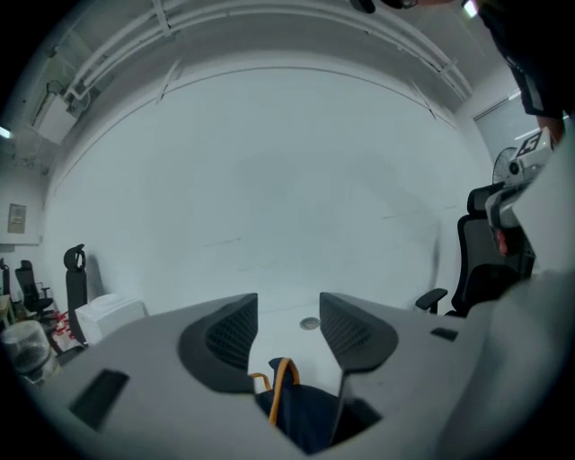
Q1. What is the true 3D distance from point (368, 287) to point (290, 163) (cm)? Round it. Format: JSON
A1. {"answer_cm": 65}

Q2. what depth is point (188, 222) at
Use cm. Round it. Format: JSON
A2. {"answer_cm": 49}

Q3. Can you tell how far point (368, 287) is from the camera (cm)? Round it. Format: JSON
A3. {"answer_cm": 55}

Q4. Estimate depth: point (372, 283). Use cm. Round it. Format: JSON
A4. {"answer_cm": 55}

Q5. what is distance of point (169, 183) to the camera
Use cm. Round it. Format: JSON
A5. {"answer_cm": 48}

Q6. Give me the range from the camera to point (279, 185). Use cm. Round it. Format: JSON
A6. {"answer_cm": 53}

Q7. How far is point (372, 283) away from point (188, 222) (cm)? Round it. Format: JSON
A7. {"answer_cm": 86}

